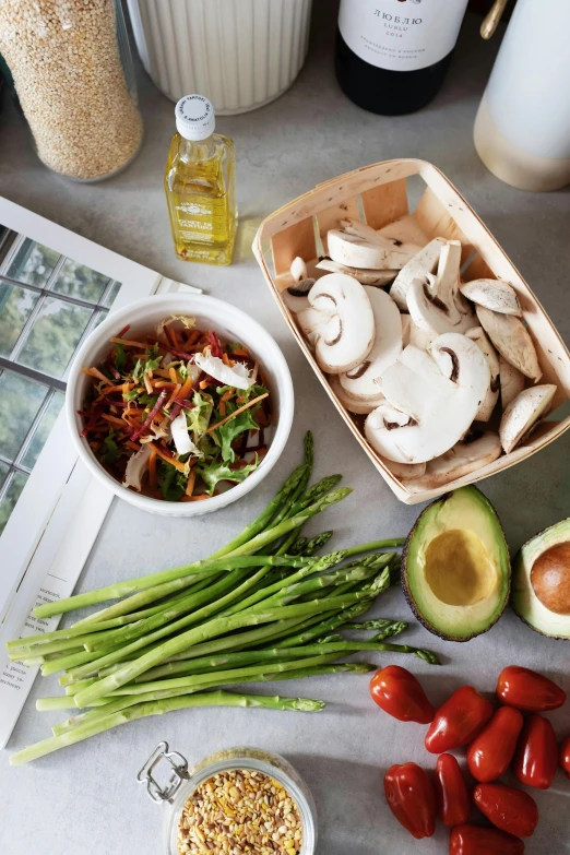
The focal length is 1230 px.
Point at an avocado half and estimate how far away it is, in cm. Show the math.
Position in the image: (456, 566)
Edge pixels: (454, 640), (461, 487)
Size in the image = √((461 − 454)² + (640 − 487)²) = 153 px
Actual size ≈ 9.7 cm
Depth = focal length × actual size / size in the image = 1230 × 9.7 / 153 = 78.0 cm
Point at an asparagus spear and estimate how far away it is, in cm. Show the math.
Position in the image: (158, 711)
Edge pixels: (10, 757), (322, 702)
Size in the image = √((322 − 10)² + (757 − 702)²) = 317 px
Actual size ≈ 20.2 cm
Depth = focal length × actual size / size in the image = 1230 × 20.2 / 317 = 78.4 cm
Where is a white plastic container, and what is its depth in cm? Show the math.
Position in the image: (205, 320)
Edge pixels: (68, 390), (291, 383)
Size in the image = √((291 − 68)² + (390 − 383)²) = 223 px
Actual size ≈ 14.4 cm
Depth = focal length × actual size / size in the image = 1230 × 14.4 / 223 = 79.4 cm
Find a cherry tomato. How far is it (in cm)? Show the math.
Position in the image: (536, 753)
Edge pixels: (534, 786), (538, 715)
Size in the image = √((538 − 534)² + (786 − 715)²) = 71 px
Actual size ≈ 4.5 cm
Depth = focal length × actual size / size in the image = 1230 × 4.5 / 71 = 78.0 cm
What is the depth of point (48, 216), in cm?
88.4
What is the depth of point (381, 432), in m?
0.78
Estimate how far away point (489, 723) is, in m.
0.79
